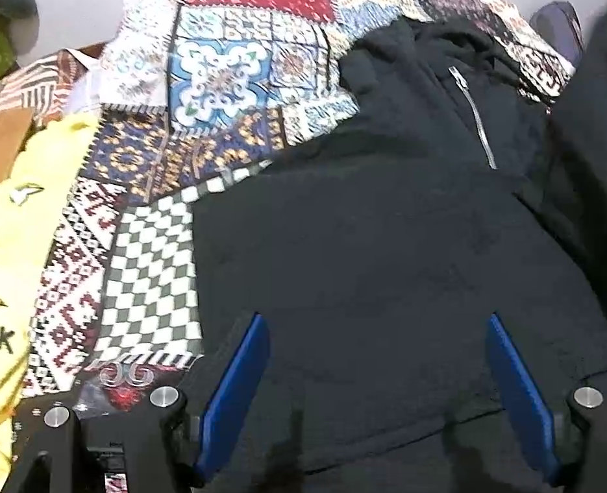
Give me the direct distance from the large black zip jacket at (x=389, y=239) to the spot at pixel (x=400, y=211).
Somewhere around 2.6 cm.
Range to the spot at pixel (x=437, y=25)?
The camera is 40.4 cm from the spot at pixel (x=437, y=25).
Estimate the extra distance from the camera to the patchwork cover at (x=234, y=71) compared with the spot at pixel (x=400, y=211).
It's 17.9 cm deeper.
